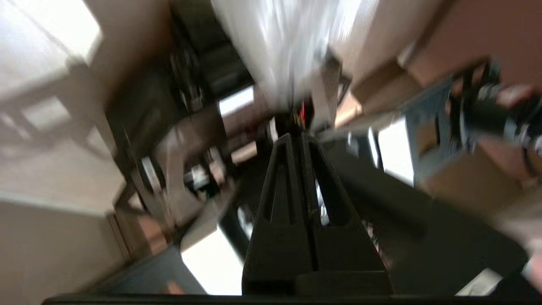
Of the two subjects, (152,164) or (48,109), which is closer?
(152,164)

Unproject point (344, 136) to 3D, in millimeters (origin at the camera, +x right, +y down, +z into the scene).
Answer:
(108, -29, 406)

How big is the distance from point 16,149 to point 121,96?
24.8 centimetres

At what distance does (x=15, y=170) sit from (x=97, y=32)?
0.395 meters

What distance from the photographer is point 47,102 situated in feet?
1.713

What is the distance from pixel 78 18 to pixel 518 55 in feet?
4.107

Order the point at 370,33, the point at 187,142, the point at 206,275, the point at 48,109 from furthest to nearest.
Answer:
the point at 370,33 > the point at 48,109 > the point at 187,142 > the point at 206,275

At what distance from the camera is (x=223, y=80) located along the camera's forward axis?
390mm

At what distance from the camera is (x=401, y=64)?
124.7 cm

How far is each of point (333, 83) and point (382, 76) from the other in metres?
0.828

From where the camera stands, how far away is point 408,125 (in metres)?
0.413

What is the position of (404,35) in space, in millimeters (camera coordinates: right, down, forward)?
(549, -496, 1131)

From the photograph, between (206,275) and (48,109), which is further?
(48,109)

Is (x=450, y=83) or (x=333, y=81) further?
(x=333, y=81)

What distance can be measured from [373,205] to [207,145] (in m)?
0.287

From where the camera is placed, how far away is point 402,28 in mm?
1072

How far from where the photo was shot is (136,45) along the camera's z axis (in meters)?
0.528

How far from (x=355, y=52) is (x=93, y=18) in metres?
0.857

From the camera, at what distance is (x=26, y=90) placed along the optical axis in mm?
481

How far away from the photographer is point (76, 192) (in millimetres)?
802

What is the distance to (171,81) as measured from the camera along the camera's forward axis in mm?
397

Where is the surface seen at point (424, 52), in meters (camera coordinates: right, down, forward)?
(0.692, -0.467, 1.238)

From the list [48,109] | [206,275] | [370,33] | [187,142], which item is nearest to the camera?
[206,275]
